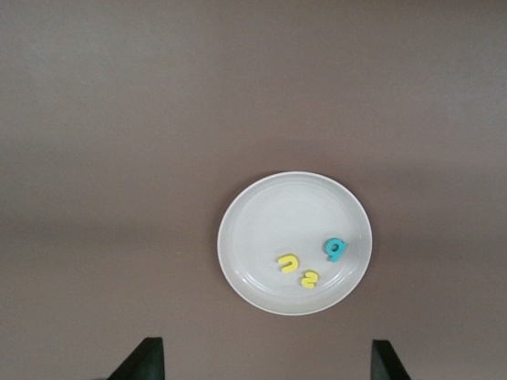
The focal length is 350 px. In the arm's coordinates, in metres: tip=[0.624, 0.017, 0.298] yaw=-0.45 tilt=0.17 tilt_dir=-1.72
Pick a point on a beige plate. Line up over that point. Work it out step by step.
Beige plate: at (274, 214)
Where the gripper would land: (270, 201)
Offset right in the image ≈ 0.004 m
Offset up in the image ≈ -0.018 m
Image right, in the arm's axes = (cos(yaw), sin(yaw)) = (cos(-0.45), sin(-0.45)) = (0.900, -0.435)
Image up, in the arm's axes = (-sin(yaw), cos(yaw)) = (0.435, 0.900)
Move = offset right × image right + offset up × image up = 0.004 × (0.900, -0.435) + (-0.018) × (0.435, 0.900) = (-0.004, -0.018) m
Goal = tip + move = (0.624, 0.017) + (-0.004, -0.018) = (0.620, -0.001) m
Length of the move = √((-0.004)² + (-0.018)²) = 0.018 m
Lined up to begin with (within 0.02 m)? 0.018 < 0.02, so yes
